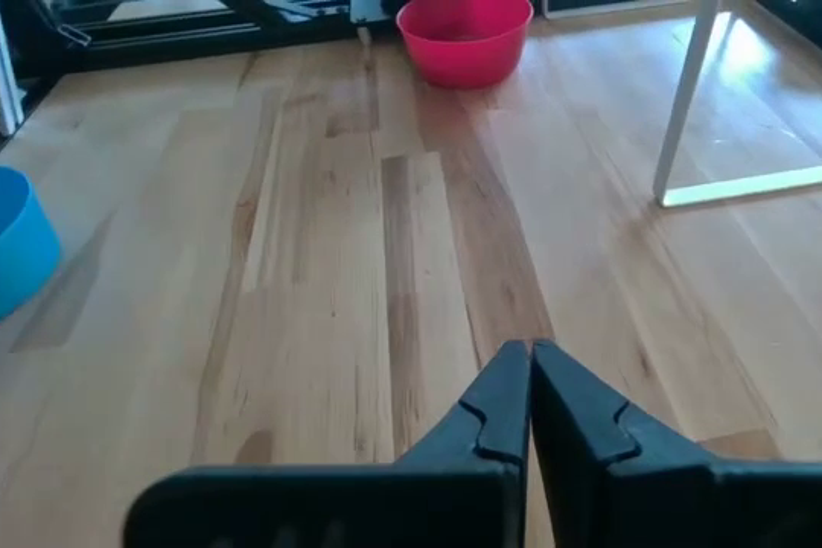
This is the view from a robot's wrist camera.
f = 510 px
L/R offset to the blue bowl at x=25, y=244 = 27.8 cm to the left
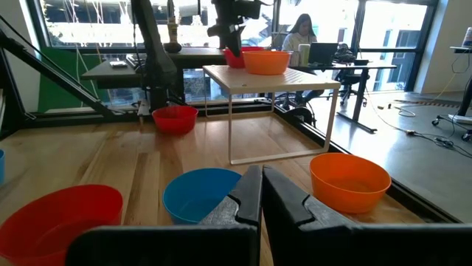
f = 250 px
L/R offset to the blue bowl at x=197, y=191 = 7.8 cm to the left
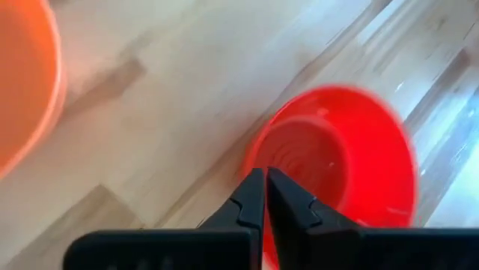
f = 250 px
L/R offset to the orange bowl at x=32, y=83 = 12.3 cm to the left
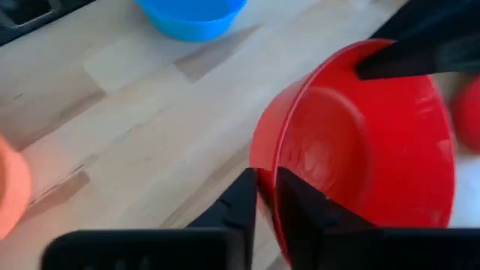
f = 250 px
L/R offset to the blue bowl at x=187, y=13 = 7.5 cm to the left
